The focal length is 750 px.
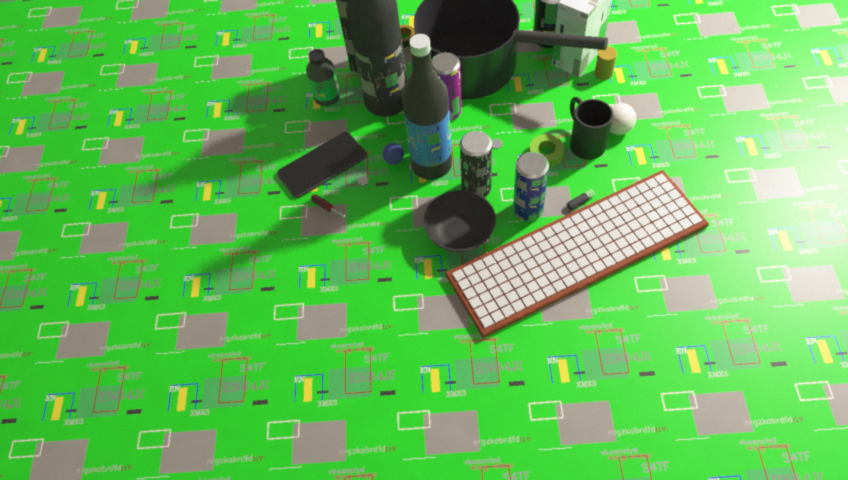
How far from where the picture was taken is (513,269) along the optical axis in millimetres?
1228

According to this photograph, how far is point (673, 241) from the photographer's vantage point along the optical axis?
1.241 m

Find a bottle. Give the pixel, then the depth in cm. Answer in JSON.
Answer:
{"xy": [426, 115], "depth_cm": 120.5}

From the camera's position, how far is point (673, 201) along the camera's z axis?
1.280 m

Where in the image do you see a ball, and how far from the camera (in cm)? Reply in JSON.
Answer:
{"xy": [622, 119], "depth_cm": 133.5}

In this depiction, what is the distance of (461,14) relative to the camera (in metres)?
1.514

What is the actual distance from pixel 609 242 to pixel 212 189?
2.359ft

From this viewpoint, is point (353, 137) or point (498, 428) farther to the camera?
point (353, 137)

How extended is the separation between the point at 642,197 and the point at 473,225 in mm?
294

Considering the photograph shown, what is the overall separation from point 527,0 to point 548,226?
0.577m

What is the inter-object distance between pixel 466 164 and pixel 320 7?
607 millimetres

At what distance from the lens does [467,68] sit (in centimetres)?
137.5

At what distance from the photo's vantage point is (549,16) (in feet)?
4.693

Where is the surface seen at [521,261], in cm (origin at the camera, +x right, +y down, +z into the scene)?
(16.1, 3.6, 123.6)

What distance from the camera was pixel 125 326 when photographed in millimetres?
1241

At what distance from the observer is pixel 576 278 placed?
1.212 meters

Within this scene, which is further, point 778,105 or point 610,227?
point 778,105

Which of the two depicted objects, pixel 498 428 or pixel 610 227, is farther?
pixel 610 227

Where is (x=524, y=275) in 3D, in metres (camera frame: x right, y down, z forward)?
(0.164, 0.058, 1.221)
